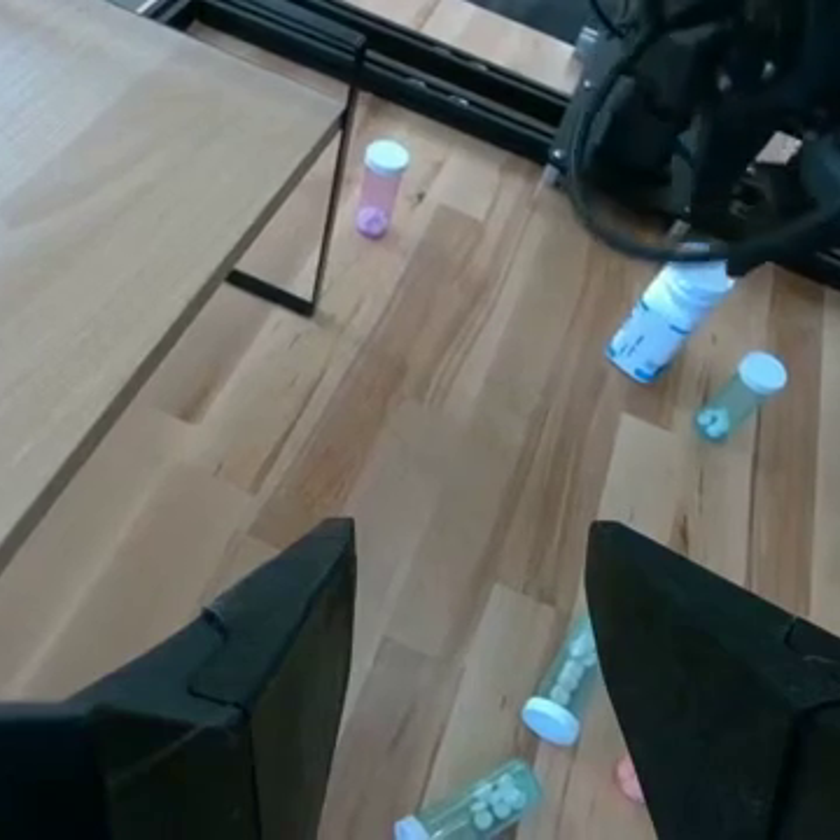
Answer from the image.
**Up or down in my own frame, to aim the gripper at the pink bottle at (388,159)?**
It's up in the gripper's frame.

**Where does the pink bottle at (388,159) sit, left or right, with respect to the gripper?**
Confirmed: left.

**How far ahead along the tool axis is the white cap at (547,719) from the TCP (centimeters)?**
18.3 cm.

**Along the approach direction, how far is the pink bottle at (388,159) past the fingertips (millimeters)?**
Looks like 398 mm.

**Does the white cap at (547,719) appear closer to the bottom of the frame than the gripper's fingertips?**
Yes.

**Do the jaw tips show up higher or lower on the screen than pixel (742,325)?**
The jaw tips are lower in the picture.

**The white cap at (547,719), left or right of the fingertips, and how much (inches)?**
For the white cap at (547,719): 2.0 in right.

